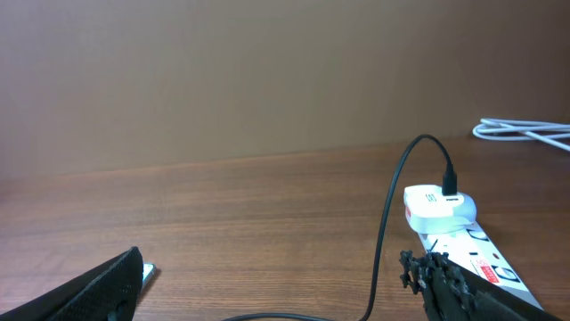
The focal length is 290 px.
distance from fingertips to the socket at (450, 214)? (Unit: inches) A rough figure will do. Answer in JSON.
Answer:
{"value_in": 11}
